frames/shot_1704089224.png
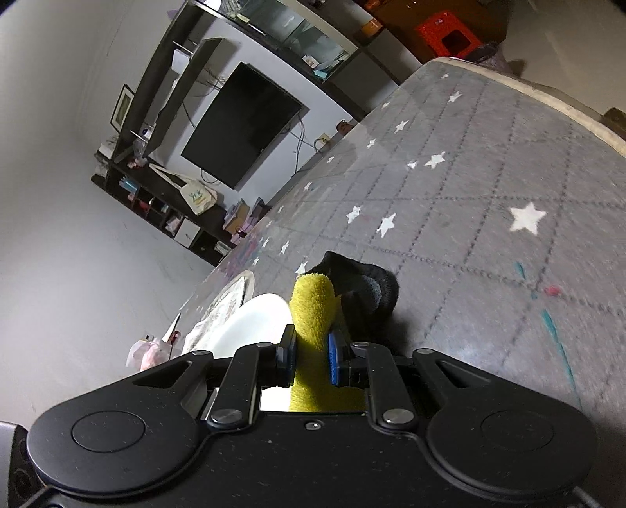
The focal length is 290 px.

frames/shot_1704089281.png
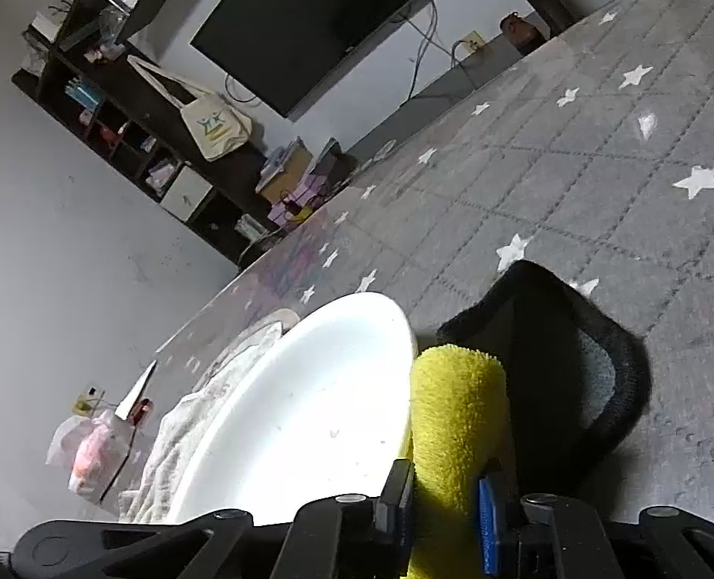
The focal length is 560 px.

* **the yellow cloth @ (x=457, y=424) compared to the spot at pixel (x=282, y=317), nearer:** the yellow cloth @ (x=457, y=424)
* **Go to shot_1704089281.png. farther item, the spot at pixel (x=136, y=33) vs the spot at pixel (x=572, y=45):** the spot at pixel (x=136, y=33)
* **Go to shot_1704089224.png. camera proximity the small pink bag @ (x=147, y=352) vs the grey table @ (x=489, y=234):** the grey table
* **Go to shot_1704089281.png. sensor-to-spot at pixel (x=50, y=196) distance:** 98.7 in
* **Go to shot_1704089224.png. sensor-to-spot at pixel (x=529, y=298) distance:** 4.4 in
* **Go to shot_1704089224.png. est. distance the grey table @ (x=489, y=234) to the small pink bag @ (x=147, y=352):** 33.0 in
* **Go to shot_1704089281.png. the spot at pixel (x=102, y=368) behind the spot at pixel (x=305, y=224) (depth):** 65.2 in
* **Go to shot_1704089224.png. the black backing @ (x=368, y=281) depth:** 8.4 in
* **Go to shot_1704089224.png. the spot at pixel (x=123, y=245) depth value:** 93.6 in
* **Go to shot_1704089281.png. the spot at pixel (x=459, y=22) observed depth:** 87.0 in
